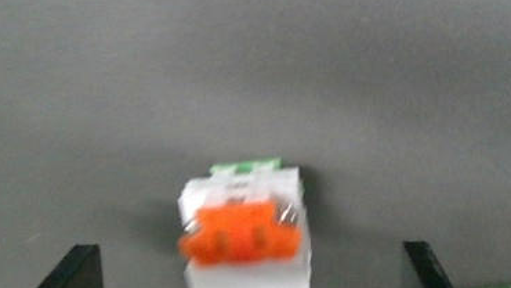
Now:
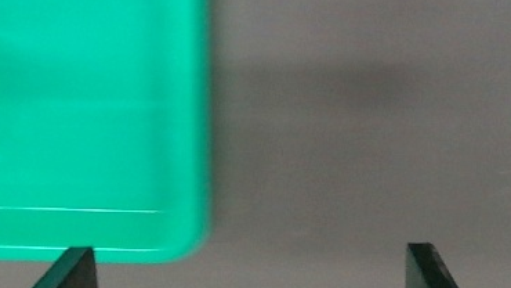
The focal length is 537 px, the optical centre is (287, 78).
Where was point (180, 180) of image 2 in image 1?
out of view
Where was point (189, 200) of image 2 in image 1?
out of view
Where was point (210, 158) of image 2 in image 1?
out of view
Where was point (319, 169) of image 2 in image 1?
out of view
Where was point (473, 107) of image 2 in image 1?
out of view
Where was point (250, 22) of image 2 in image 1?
out of view
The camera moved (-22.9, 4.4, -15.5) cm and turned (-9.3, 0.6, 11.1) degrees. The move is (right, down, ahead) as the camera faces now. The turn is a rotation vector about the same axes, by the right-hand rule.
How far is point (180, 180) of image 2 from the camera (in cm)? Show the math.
Match in image 1: out of view, so can't triangulate
Estimated depth ~ 36.2 cm
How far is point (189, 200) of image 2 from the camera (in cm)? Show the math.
Match in image 1: out of view, so can't triangulate
Estimated depth ~ 36.4 cm
